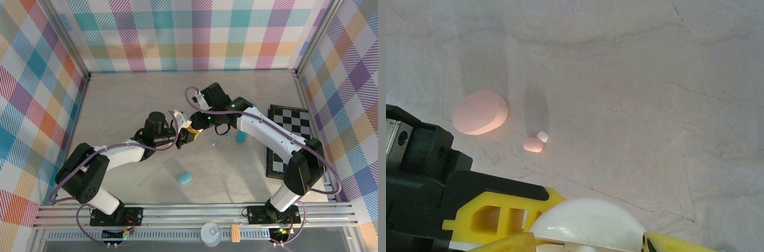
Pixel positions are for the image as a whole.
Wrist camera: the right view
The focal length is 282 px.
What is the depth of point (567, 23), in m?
0.305
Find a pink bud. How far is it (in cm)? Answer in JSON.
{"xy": [533, 145], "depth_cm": 28.7}
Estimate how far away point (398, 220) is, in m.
0.097
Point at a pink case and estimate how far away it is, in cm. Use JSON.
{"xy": [480, 112], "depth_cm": 29.3}
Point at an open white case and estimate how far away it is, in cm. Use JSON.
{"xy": [581, 222], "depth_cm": 10.0}
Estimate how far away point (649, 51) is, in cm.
27.7
